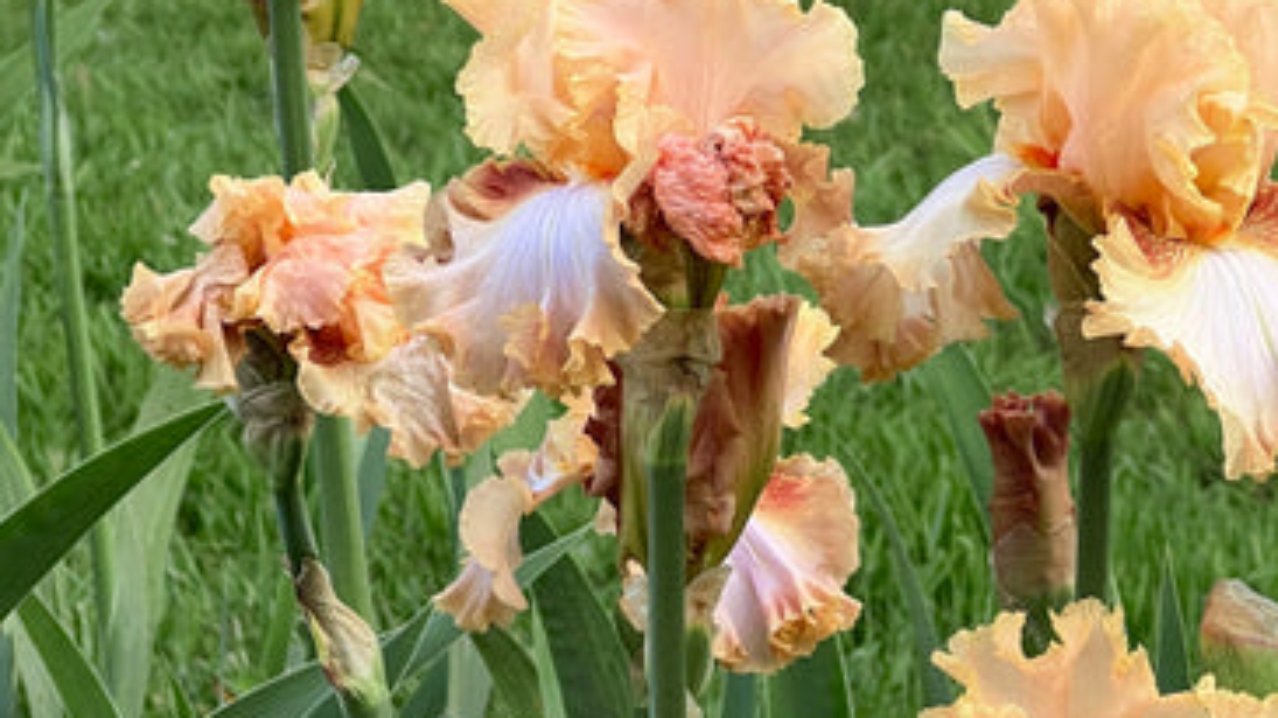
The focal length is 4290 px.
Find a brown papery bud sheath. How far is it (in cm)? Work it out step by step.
Pixel: (1031, 499)
Opposite edges: (1027, 397), (1034, 607)
Size in the image = sqrt((1034 - 1027)^2 + (607 - 397)^2) = 210 px
Physical size ≈ 6.1 cm
Distance = focal length * physical size / size in the image = 4290 * 6.1 / 210 = 124.6 cm
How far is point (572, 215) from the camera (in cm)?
108.5
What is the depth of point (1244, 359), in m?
1.07
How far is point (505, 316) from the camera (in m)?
1.07
